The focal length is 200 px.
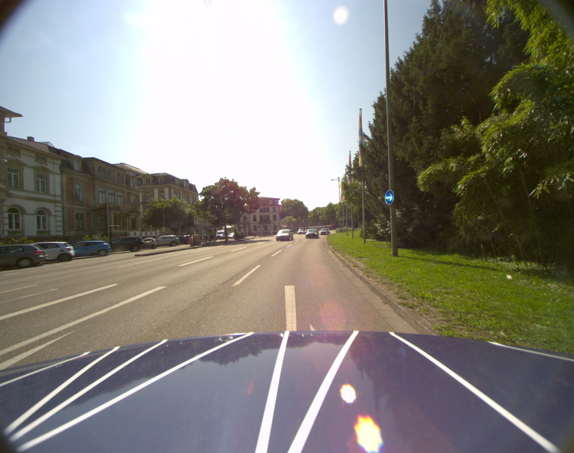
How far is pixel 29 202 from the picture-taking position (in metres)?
22.9

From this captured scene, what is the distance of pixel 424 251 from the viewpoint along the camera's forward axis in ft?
32.3

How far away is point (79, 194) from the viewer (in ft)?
95.0

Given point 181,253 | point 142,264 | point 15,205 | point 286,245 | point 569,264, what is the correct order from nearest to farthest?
point 569,264 → point 142,264 → point 181,253 → point 286,245 → point 15,205

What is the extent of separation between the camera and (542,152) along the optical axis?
154 inches

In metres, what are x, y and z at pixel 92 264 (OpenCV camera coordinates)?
(-12.29, 2.43, 12.89)

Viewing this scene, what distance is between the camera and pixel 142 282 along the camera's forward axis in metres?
6.78

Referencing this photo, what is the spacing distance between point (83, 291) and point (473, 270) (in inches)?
453

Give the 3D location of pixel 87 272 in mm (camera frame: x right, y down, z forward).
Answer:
(-9715, 2252, 9916)

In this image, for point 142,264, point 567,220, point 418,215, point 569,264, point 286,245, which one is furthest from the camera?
point 286,245

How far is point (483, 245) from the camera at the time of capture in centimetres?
750

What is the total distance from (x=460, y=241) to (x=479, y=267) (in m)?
2.26

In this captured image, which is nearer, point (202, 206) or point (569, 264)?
point (569, 264)

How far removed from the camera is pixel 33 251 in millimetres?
12806

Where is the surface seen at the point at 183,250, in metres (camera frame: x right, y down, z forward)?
(-10.28, 2.40, 20.25)

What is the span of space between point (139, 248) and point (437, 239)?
27.3 m

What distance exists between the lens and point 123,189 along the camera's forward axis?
3620 centimetres

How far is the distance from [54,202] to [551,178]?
39.9 meters

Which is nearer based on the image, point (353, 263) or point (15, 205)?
point (353, 263)

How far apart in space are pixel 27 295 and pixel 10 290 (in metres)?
1.78

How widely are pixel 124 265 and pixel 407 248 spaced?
15762 millimetres

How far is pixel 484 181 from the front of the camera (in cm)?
519

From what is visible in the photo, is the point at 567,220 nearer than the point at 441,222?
Yes
